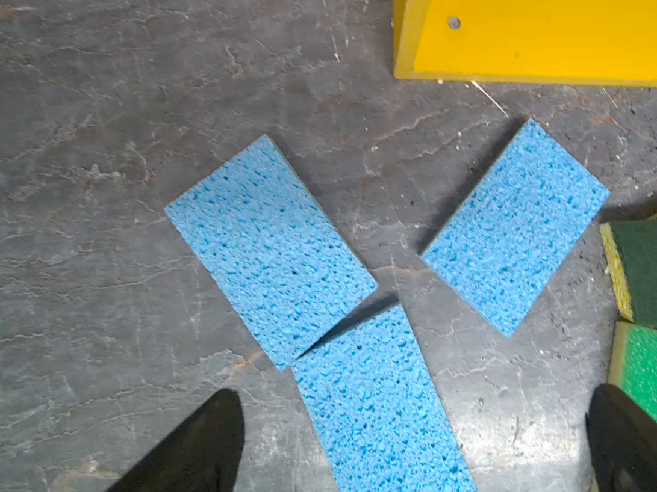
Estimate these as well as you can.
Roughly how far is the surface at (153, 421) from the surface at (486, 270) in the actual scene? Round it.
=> 22 centimetres
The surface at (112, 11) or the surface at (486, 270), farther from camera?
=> The surface at (112, 11) is farther.
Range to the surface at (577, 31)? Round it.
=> Approximately 25 centimetres.
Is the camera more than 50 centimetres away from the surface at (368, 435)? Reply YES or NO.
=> NO.
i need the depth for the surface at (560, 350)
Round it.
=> Its depth is about 26 centimetres.
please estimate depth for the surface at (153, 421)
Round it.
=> The depth is 29 centimetres.
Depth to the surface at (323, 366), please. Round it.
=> 27 centimetres or so.
